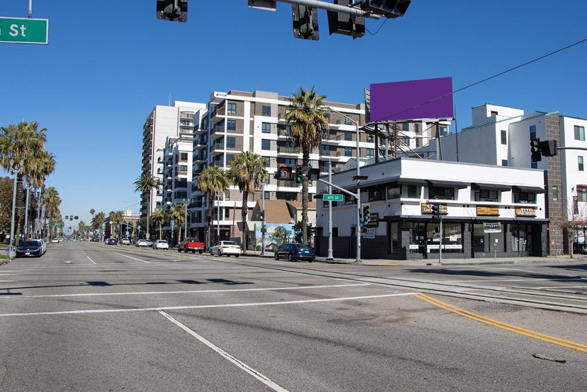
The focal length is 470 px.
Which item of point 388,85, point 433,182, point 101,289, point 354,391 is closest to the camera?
point 354,391

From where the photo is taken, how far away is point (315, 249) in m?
51.8

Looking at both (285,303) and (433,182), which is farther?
(433,182)

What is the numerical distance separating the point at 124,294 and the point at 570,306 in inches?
495

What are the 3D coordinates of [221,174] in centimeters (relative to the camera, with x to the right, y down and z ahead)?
(-1046, -317, 6812)

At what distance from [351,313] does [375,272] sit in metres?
13.1

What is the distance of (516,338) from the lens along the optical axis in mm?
8672

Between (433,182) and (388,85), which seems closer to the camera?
(433,182)

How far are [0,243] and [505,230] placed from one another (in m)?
77.5

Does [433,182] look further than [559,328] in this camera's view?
Yes

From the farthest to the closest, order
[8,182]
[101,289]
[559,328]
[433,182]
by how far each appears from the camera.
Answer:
[8,182]
[433,182]
[101,289]
[559,328]

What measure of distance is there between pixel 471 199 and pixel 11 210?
6715cm

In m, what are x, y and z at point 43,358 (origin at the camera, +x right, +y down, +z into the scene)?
(-3.76, 2.45, 7.06)

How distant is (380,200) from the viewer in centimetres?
4209

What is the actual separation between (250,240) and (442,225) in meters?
39.9

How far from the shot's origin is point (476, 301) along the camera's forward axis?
13.1m

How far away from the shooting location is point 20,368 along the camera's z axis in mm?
6535

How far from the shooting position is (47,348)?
7.66 meters

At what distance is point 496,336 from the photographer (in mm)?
8852

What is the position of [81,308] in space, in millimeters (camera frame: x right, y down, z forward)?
(-5276, 2791, 11641)

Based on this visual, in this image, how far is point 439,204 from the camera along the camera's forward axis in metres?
40.8

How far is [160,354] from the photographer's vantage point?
7.27 meters

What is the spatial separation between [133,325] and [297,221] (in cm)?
5426
